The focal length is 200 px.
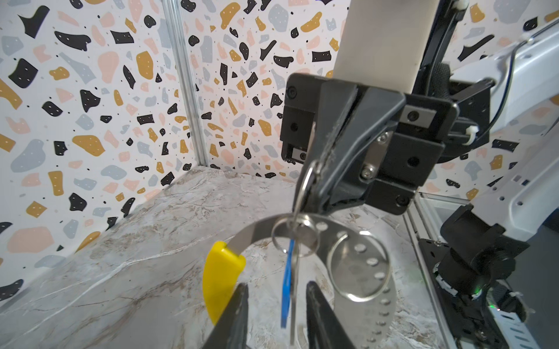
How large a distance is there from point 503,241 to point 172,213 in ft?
2.187

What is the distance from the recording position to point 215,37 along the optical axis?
1.965ft

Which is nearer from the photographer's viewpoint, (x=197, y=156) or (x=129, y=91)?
(x=129, y=91)

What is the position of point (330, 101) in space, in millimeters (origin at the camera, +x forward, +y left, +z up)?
(102, -29, 41)

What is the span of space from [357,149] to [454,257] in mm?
401

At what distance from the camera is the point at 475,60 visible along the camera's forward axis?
454mm

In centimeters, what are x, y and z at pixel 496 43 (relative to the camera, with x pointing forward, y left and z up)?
(43.2, -48.7, 29.3)

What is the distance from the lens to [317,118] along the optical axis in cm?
9.4

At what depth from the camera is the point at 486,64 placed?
0.198m

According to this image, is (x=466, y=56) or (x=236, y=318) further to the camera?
(x=466, y=56)

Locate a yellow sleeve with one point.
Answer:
(220,281)

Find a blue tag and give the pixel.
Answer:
[287, 290]

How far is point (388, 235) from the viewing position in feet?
1.576

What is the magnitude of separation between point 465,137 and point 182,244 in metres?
0.507

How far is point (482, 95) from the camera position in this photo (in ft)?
0.576

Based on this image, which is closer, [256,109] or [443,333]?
[443,333]

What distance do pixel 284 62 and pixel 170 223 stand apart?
20.80 inches

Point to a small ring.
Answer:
[296,235]

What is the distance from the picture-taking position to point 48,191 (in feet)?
1.304

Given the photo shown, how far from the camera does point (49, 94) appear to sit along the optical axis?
37.8 centimetres

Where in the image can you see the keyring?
(329, 263)
